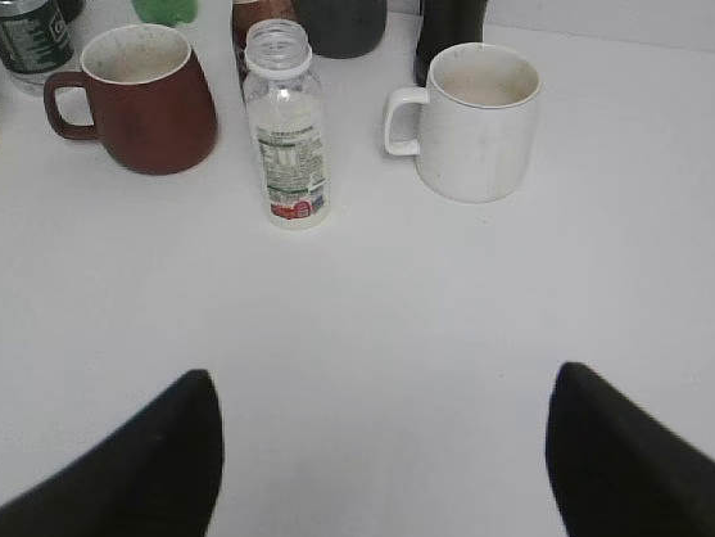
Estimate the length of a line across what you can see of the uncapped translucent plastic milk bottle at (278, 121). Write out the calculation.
Actual span ≈ 4.6 cm
Edges: (249, 125), (321, 116)
Apparent span = √((321 − 249)² + (125 − 116)²) = 73 px
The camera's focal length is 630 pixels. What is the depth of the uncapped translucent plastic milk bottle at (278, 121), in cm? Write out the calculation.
Depth = focal length × actual span / apparent span = 630 × 4.6 / 73 = 39.7 cm
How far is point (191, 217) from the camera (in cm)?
46.5
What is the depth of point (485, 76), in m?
0.487
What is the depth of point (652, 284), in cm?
44.2
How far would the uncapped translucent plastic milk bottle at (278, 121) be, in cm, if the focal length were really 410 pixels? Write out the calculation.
Depth = focal length × actual span / apparent span = 410 × 4.6 / 73 = 25.8 cm
